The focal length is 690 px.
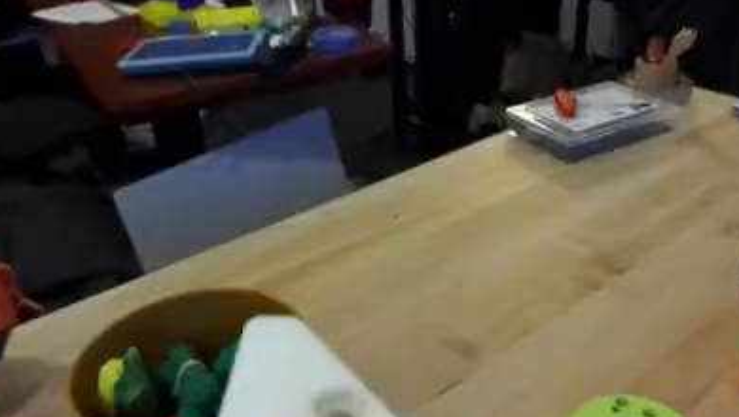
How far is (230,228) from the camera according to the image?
5.525 ft

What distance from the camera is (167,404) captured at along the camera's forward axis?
0.440 meters

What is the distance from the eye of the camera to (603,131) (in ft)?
2.780

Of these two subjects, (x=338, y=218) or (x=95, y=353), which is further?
(x=338, y=218)

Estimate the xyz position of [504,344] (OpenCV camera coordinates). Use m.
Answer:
(0.111, 0.111, 0.553)

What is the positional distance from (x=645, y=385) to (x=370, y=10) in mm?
3729

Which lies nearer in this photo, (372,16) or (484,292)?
(484,292)

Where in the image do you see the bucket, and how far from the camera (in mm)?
(167, 397), 441 mm

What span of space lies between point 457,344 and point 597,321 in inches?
4.82

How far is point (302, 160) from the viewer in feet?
5.944

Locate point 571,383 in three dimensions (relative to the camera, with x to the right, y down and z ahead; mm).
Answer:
(153, 133, 506)

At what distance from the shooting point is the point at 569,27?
2941 millimetres

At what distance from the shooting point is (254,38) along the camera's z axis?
1.688 meters

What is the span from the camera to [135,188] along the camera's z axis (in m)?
1.573

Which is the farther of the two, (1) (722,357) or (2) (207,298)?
(1) (722,357)

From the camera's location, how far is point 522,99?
261.3 cm

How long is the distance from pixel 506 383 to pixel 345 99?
319.5 cm

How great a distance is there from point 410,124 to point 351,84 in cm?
79.1
